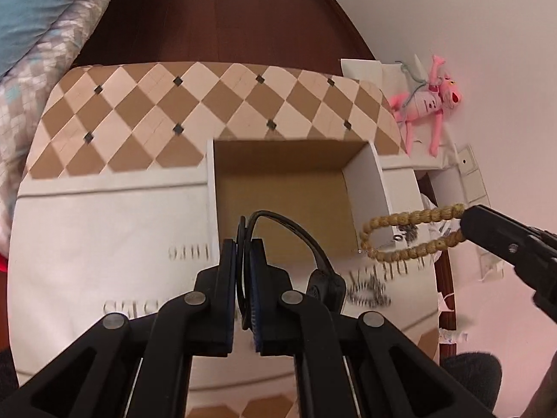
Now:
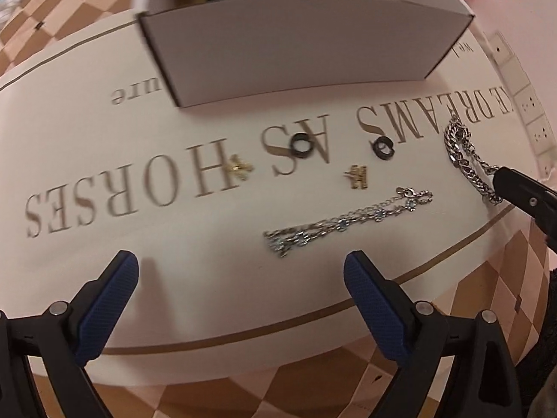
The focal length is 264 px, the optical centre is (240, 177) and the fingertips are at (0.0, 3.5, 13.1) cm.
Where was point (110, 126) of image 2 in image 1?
[168, 273]
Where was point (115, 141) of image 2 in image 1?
[172, 284]
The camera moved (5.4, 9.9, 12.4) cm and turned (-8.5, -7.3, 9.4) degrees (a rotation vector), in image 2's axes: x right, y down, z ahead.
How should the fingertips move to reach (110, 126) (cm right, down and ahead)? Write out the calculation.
Same point in image 1: (168, 273)
Lens distortion: too large to triangulate
Depth by eye ≈ 14.8 cm
Right of the camera ≈ -8.1 cm
Down from the camera ≈ -3.1 cm
From the fingertips = (right, down, depth) - fingertips = (-8.1, -3.1, 14.8) - (0.0, 3.5, 13.1) = (-8.1, -6.6, 1.7) cm
Between the fingers? no
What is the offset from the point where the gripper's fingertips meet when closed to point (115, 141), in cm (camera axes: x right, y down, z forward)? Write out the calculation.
Same point in image 1: (172, 284)
Lens distortion: significant, but it mostly cancels in the depth
With the camera's turn undone = (172, 284) rotated by (8.5, 7.3, -9.4) degrees = (223, 245)
Disparity in x = 223 - 115 = 108 px
Pixels from centre = 223 - 240 = -17 px
Depth = (focal length · move right - pixels from centre · move ahead) / disparity = (264 · 5.4 - (-17) · 12.4) / 108 = (1425.6 - (-210.8)) / 108 = 1636.4 / 108 = 15.2 cm
Right of the camera ≈ -7.9 cm
Down from the camera ≈ -2.2 cm
From the fingertips = (right, down, depth) - fingertips = (-7.9, -2.2, 15.2) - (0.0, 3.5, 13.1) = (-7.9, -5.7, 2.1) cm
Between the fingers? no
